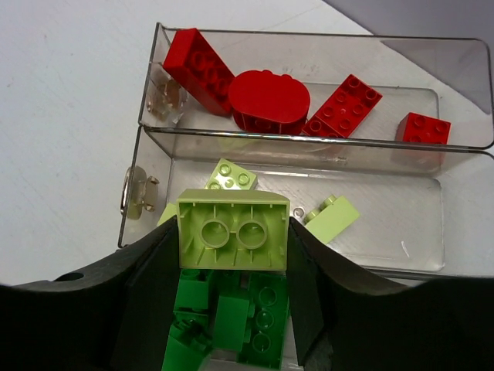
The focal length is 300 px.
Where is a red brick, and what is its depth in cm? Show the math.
Location: (266, 97)
Edge pixels: (229, 99), (309, 104)
Size in the image = √((309 - 229)² + (104 - 99)²) = 80 px
Physical size ≈ 6.0 cm
Depth = focal length · physical size / size in the image = 300 · 6.0 / 80 = 22.5 cm
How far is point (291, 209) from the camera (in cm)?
24.3
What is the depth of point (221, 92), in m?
0.24
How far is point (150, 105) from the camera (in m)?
0.21
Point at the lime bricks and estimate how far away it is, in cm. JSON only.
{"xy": [231, 176], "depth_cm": 23.2}
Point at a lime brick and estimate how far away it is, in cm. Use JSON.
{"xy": [231, 229], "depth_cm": 14.1}
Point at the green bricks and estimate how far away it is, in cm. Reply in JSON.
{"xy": [224, 318], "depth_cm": 18.6}
